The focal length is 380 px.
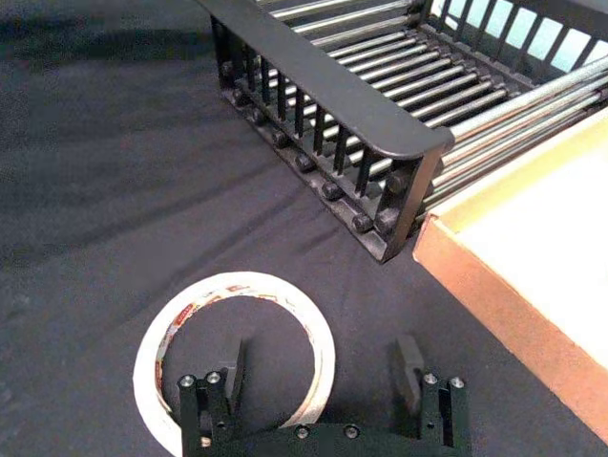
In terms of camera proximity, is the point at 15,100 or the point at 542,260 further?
the point at 15,100

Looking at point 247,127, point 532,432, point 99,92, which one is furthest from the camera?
point 99,92

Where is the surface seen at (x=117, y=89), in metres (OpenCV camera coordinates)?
(-0.169, -0.126, 0.341)

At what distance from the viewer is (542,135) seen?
24.9 centimetres

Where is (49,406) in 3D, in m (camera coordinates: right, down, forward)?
(-0.117, 0.082, 0.170)

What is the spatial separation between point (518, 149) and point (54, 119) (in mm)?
353

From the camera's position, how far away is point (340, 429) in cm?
11.8

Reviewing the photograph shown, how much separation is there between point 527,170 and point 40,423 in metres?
0.299

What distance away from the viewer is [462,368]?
0.186m

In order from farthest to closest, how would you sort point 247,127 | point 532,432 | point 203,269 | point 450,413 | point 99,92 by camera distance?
1. point 99,92
2. point 247,127
3. point 203,269
4. point 532,432
5. point 450,413

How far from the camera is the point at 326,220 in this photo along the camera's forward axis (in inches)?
9.73

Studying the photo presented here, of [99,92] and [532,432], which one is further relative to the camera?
[99,92]

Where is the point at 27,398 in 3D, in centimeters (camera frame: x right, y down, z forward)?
(-12.8, 7.9, 17.2)

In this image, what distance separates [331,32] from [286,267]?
9.75 inches

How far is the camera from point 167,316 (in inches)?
7.49

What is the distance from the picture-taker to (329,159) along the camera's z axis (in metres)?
0.260

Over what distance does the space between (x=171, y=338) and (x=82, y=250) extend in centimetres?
8.6

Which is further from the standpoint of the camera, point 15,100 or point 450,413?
point 15,100

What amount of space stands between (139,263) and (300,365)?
112 millimetres

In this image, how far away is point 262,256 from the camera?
227 mm

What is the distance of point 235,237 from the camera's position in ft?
0.775

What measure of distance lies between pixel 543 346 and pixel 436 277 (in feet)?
0.209

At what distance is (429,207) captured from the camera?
8.79 inches
